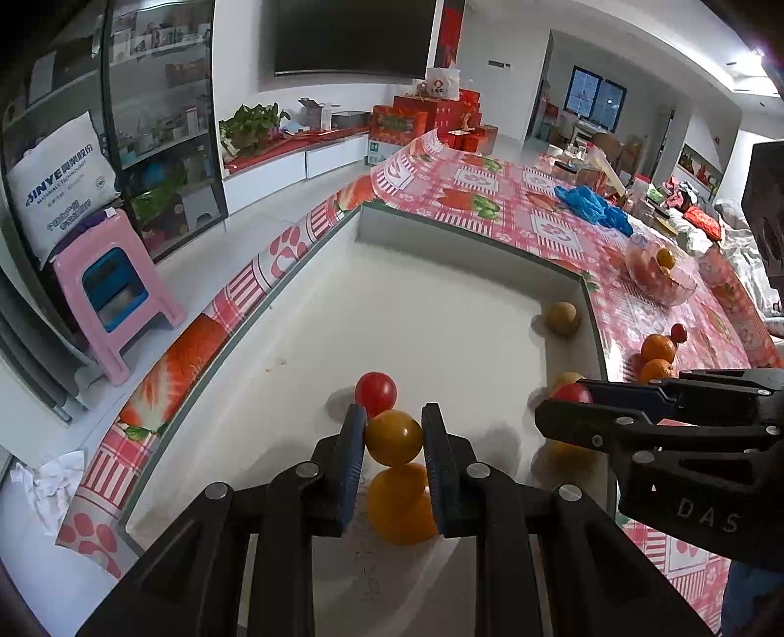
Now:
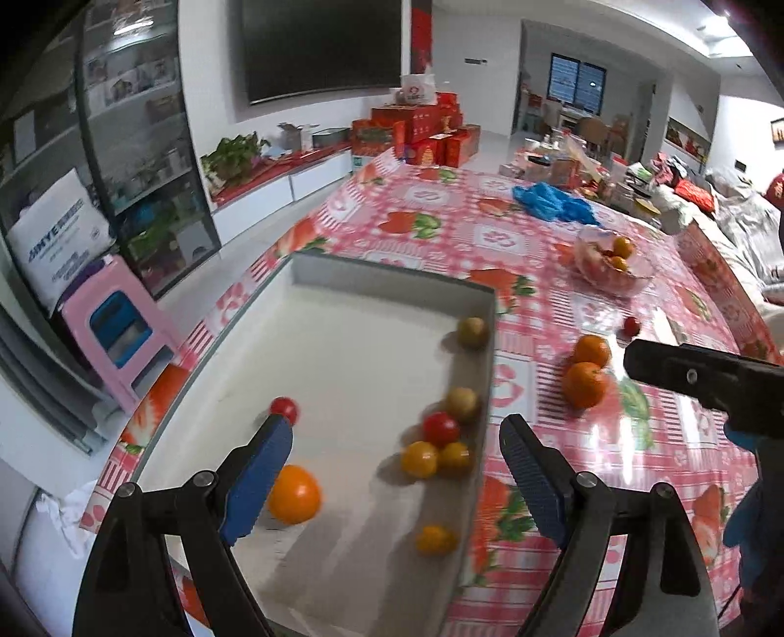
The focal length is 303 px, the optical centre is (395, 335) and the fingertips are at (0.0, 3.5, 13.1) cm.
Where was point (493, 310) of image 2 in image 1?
[581, 297]
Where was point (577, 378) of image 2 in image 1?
[656, 373]
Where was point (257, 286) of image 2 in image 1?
[318, 235]
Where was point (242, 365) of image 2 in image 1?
[298, 327]
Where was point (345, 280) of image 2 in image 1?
[420, 244]
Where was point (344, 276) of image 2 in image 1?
[420, 240]
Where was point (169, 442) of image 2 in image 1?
[197, 425]
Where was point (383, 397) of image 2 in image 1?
[486, 379]
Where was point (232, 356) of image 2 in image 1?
[288, 314]
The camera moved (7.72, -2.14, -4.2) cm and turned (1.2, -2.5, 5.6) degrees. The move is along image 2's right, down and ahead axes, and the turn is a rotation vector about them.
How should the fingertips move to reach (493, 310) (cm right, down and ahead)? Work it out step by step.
Same point in image 1: (581, 297)
Lens distortion: too large to triangulate
Estimated depth ~ 25.4 cm
Right of the camera ~ 8.6 cm
Down from the camera ~ -2.2 cm
Offset = (right, down, depth) - fingertips = (8.6, -2.2, 25.4) - (0.0, 3.5, 13.1) = (8.6, -5.7, 12.3) cm
Would closing now pinch that exact spot? no
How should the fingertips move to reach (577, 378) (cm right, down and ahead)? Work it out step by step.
Same point in image 1: (656, 373)
Lens distortion: too large to triangulate
Estimated depth ~ 20.8 cm
Right of the camera ~ 14.5 cm
Down from the camera ~ 3.4 cm
Offset = (right, down, depth) - fingertips = (14.5, 3.4, 20.8) - (0.0, 3.5, 13.1) = (14.5, -0.1, 7.7) cm
Would closing now pinch that exact spot? no
